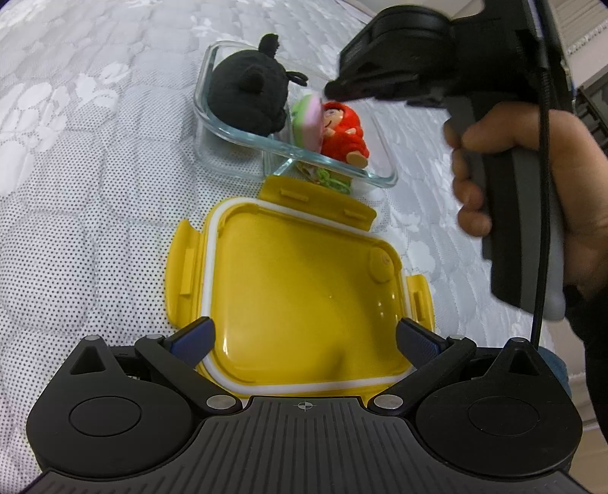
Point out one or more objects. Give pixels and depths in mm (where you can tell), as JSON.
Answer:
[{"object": "yellow lid", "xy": [300, 296], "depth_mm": 201}, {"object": "clear glass container", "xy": [213, 125]}, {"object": "green chain trinket", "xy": [330, 180]}, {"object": "red-hooded doll", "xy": [344, 131], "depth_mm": 248}, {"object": "black plush toy", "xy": [247, 99], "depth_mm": 183}]

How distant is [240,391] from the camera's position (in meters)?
0.15

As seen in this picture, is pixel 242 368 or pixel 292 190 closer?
pixel 242 368

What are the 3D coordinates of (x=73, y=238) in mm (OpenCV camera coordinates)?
(-137, -7, 129)

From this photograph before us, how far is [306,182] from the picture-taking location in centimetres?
22.6

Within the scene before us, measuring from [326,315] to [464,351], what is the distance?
0.430 ft

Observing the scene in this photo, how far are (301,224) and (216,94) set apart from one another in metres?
0.12

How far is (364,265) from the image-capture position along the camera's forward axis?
0.25m

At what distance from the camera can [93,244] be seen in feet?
0.45

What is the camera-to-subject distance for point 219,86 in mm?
178

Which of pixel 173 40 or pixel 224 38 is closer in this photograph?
pixel 173 40

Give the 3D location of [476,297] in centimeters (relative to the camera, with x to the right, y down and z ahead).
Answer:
(25.3, 6.8, 35.8)

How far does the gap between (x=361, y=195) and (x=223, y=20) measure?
35.8 cm

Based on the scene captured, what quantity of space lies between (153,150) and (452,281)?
36.0cm

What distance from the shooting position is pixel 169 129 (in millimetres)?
199

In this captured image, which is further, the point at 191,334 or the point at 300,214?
the point at 300,214

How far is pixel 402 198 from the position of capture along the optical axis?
0.34 meters

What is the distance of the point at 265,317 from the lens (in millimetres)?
181
